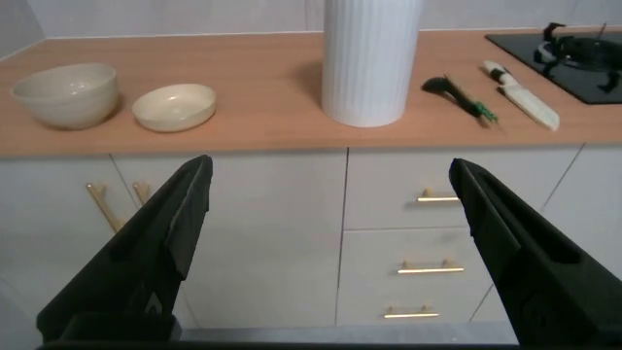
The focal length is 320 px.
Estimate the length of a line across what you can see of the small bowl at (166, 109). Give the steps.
Real size ~ 12.4 cm
Edges: (134, 115), (215, 101)
Apparent size = sqrt((215 - 134)**2 + (115 - 101)**2) = 82 px
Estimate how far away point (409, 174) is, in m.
0.53
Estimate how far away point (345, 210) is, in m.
0.58
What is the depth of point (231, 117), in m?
0.51
